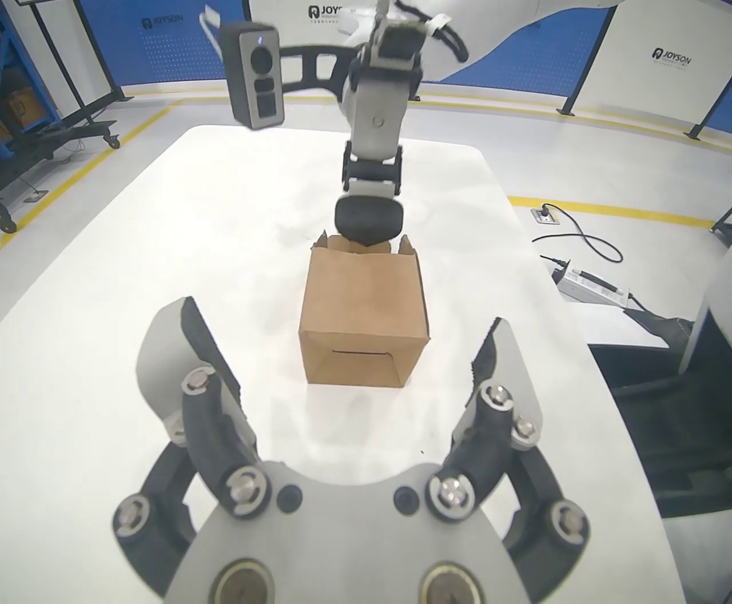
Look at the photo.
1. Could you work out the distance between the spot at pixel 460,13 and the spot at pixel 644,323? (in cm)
74.4 cm.
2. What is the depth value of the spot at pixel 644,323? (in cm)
58.2 cm.
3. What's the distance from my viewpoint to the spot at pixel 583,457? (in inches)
7.8 in.
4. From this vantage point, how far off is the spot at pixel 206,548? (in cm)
4.9 cm.
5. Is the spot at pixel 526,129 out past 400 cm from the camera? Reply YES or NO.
NO.
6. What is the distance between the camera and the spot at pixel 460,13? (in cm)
22.2 cm.
